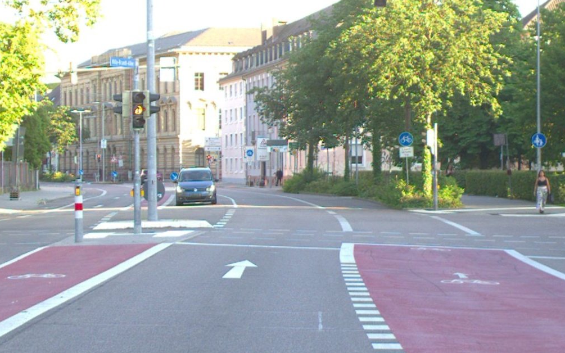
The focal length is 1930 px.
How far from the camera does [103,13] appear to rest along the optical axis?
73.5m

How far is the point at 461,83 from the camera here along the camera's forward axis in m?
74.3

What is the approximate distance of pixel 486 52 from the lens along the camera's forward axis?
74.2 metres

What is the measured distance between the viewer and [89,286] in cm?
2299

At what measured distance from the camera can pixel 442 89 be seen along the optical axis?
76.4 m

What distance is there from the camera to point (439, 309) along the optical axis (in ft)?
66.5

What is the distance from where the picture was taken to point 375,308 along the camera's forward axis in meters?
20.1
